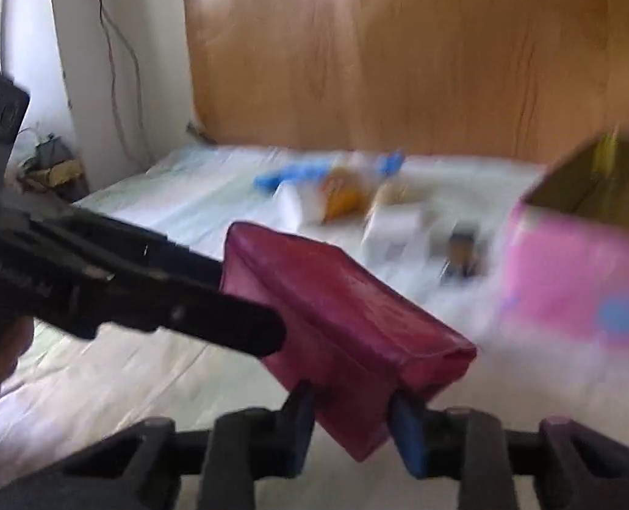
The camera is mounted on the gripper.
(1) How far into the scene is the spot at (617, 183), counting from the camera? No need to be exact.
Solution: 41 centimeters
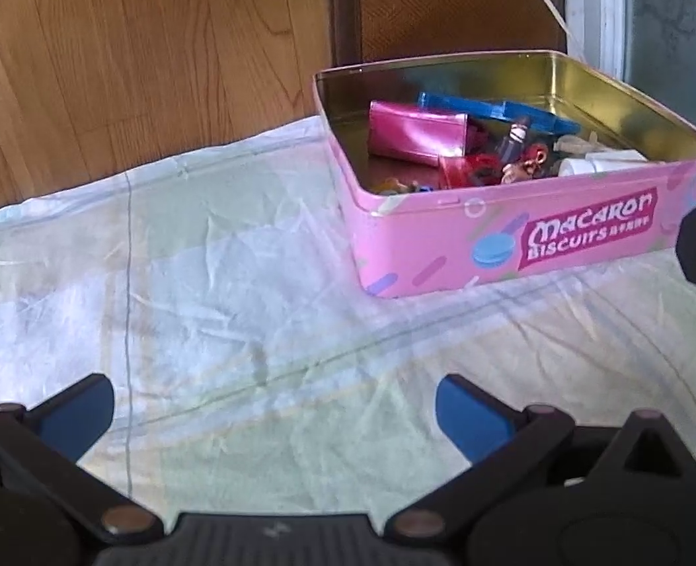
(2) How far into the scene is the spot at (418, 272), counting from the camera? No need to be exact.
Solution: 29 centimeters
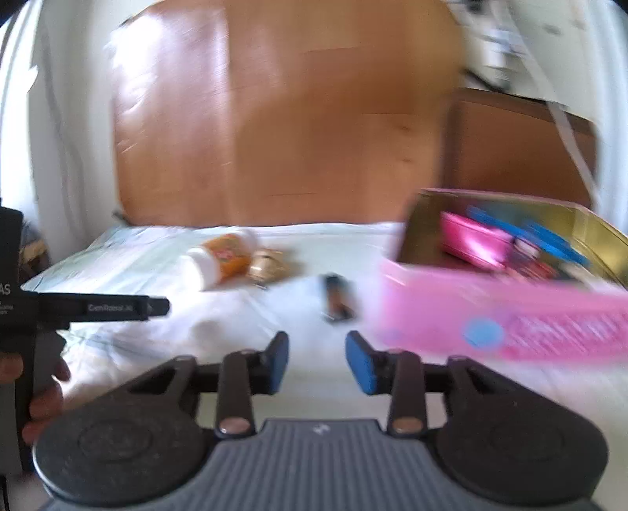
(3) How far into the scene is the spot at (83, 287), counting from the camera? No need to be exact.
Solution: 36 centimeters
